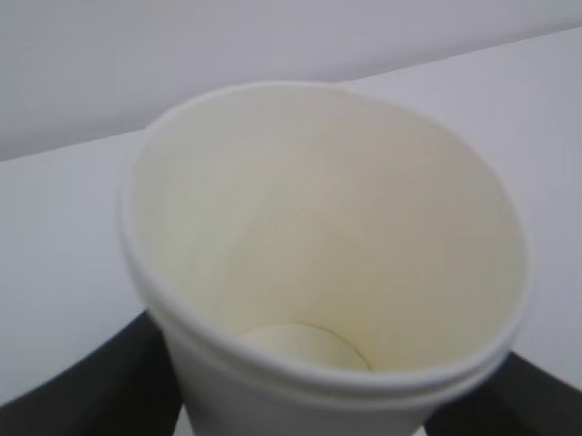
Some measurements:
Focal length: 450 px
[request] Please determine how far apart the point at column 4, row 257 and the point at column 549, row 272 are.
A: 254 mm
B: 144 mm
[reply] A: 254 mm
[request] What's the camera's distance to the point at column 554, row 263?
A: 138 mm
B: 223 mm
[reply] B: 223 mm
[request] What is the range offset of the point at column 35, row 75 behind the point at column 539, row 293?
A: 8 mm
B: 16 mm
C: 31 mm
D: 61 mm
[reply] D: 61 mm
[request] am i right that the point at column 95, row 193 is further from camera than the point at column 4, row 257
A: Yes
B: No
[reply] A: Yes
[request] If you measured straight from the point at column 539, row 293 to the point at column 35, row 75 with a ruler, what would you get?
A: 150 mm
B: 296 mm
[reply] B: 296 mm
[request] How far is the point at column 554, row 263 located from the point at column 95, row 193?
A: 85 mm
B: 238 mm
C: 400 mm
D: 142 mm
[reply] B: 238 mm
